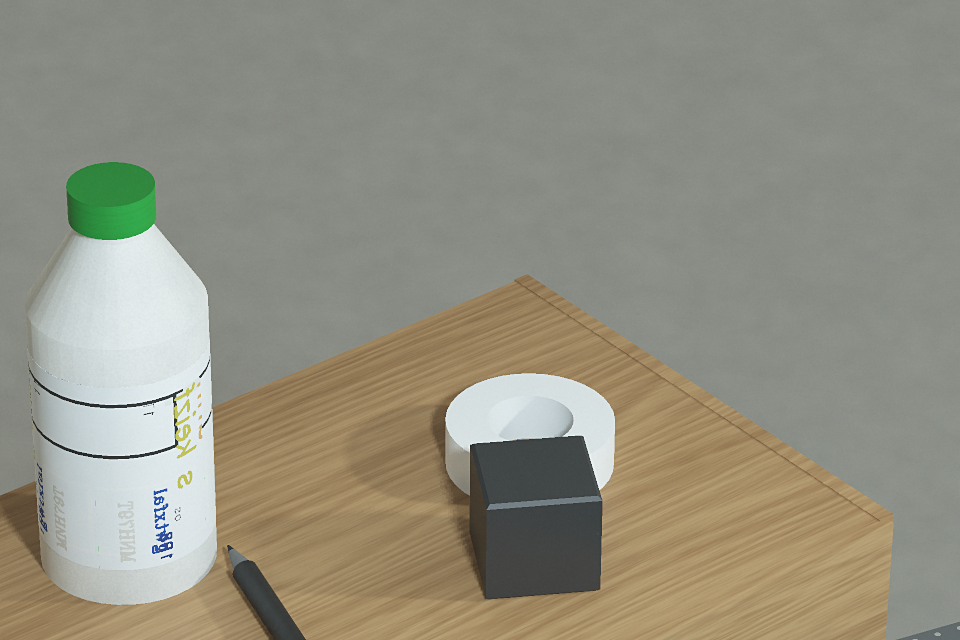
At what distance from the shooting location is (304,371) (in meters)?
1.572

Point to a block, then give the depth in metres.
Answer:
(535, 517), 1.430 metres

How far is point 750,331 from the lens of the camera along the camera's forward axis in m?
3.837

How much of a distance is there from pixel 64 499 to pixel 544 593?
17.2 cm

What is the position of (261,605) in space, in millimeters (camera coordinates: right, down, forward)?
(-76, 99, 1430)

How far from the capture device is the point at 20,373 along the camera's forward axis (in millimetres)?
3770

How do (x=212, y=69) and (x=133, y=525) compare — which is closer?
(x=133, y=525)

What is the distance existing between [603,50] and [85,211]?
294.3 cm

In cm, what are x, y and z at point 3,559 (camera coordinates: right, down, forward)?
(-17.0, 8.6, 146.6)

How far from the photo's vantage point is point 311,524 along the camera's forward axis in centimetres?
148.6

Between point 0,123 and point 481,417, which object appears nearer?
point 481,417

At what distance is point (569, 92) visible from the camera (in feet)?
13.856

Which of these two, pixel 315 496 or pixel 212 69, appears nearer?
pixel 315 496

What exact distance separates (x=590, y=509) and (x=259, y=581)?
119 millimetres

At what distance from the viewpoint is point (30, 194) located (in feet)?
13.267

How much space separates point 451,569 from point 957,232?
2.578 m

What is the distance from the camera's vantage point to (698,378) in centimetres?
376.9

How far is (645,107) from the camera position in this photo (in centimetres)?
419.7
